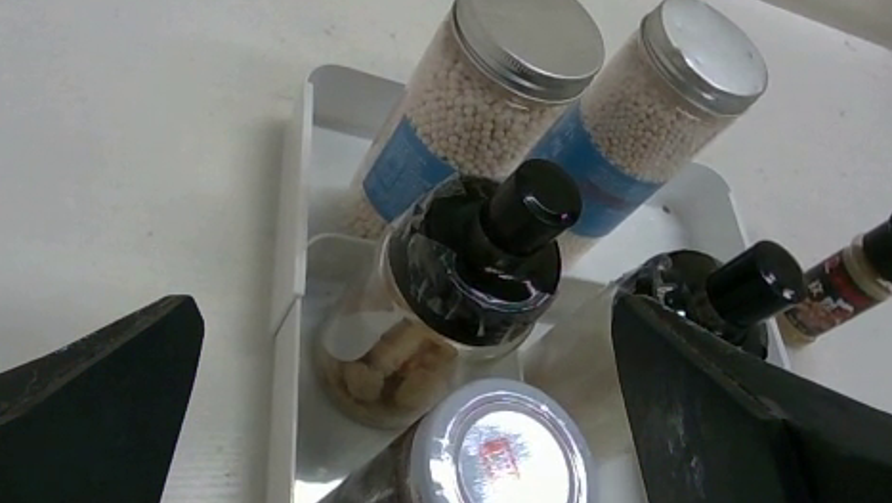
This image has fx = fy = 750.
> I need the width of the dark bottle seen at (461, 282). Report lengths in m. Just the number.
0.059
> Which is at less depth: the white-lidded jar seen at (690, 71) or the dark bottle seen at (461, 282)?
dark bottle
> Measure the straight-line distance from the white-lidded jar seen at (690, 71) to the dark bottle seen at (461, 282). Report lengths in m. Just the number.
0.138
